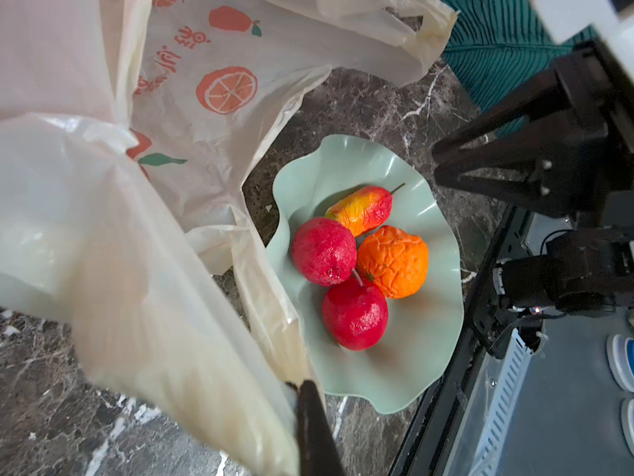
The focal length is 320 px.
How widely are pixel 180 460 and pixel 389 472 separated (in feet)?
0.659

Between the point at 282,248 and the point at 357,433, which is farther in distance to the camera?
the point at 357,433

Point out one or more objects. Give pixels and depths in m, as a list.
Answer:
- pale green dish (409, 364): 0.309 m

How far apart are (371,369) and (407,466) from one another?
12.3 centimetres

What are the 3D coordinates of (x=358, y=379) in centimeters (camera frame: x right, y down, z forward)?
(3.2, 10.5, 27.0)

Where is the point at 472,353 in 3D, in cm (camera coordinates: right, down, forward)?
(19.3, 13.4, 43.3)

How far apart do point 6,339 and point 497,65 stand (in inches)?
29.55

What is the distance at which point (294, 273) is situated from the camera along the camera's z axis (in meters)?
0.301

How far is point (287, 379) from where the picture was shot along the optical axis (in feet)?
0.325

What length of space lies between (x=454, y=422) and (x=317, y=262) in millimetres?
256

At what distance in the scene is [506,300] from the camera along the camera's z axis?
467 mm

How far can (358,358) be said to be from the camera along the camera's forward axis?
30.0 cm

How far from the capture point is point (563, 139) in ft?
0.532

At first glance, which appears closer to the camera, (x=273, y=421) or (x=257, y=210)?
(x=273, y=421)

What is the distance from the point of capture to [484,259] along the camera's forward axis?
19.44 inches

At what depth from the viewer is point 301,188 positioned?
0.288m

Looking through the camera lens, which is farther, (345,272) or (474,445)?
(474,445)

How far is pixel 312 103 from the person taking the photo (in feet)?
1.248
